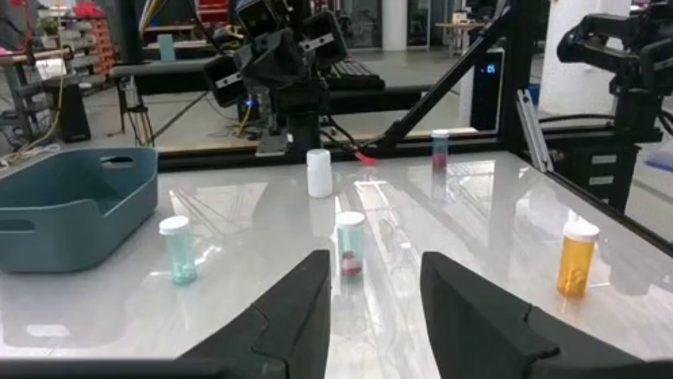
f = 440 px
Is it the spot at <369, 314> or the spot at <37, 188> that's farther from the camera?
spot at <37, 188>
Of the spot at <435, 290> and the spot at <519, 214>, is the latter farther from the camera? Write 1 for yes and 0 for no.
1
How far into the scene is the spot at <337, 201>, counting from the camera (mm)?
587
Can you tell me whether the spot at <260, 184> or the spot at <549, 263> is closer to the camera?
spot at <549, 263>
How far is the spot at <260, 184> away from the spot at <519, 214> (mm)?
355
